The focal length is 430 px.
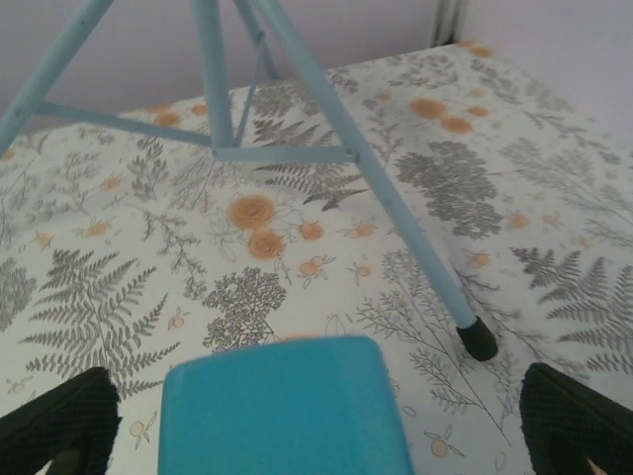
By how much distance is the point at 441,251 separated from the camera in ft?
1.111

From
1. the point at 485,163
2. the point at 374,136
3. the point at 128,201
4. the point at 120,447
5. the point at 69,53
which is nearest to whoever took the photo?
the point at 120,447

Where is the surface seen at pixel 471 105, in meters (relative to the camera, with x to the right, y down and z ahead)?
(0.172, -0.147, 0.474)

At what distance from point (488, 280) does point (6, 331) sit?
0.352 metres

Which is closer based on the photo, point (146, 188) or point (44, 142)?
point (146, 188)

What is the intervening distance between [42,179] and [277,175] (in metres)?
0.226

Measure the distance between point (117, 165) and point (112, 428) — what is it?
1.218 ft

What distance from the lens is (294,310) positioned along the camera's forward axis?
0.305m

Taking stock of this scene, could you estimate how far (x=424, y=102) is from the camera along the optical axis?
18.86 inches

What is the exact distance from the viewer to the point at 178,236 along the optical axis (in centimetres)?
35.2

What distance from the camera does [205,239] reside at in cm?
34.9

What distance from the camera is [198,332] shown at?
29.3cm

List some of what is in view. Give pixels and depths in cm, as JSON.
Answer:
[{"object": "music stand", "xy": [219, 99], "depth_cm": 32.6}]

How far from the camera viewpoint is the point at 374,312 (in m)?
0.303

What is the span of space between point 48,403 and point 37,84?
28.9cm

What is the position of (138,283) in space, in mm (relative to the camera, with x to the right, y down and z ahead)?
(-136, 35, 322)

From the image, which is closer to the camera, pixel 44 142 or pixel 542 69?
pixel 44 142

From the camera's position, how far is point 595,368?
0.273m
